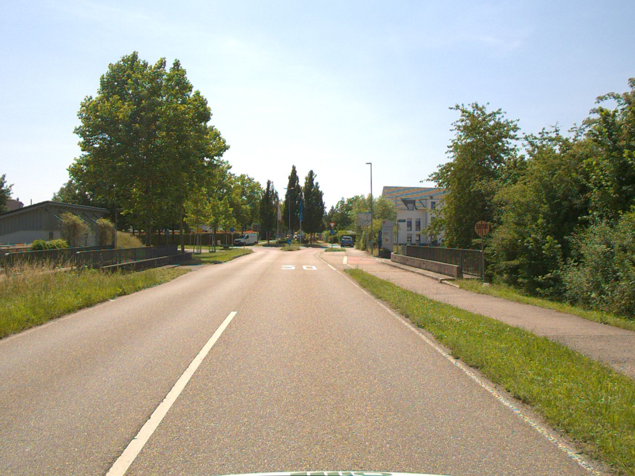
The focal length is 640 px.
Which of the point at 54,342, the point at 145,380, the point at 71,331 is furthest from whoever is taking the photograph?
the point at 71,331

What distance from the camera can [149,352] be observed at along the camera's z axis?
806 cm

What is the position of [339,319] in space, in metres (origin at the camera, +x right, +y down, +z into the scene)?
(0.39, 1.40, 11.45)

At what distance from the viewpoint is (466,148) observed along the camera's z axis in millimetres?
36175

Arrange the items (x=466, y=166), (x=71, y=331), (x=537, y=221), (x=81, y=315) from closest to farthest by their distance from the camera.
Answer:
(x=71, y=331)
(x=81, y=315)
(x=537, y=221)
(x=466, y=166)

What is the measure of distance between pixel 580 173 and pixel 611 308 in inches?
243

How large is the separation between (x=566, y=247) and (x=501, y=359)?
13.4 m

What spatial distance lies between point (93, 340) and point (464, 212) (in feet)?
93.2

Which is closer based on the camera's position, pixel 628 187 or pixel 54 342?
pixel 54 342

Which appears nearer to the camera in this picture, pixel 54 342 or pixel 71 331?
pixel 54 342

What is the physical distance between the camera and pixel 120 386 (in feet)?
20.7

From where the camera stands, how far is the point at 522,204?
21129 mm

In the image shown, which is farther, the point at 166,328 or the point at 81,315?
the point at 81,315

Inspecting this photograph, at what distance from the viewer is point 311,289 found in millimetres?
17728

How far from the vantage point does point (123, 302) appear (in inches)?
577

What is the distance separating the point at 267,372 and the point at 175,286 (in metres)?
12.7

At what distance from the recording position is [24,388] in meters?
6.21

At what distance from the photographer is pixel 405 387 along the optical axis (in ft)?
21.1

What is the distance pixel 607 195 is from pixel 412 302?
8.09 meters

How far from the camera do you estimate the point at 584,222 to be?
66.3 ft

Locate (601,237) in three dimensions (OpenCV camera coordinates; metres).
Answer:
(7.53, -0.01, 17.12)

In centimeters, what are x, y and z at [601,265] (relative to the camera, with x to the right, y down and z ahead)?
(749, 70, 1704)

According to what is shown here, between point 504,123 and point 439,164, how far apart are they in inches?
163
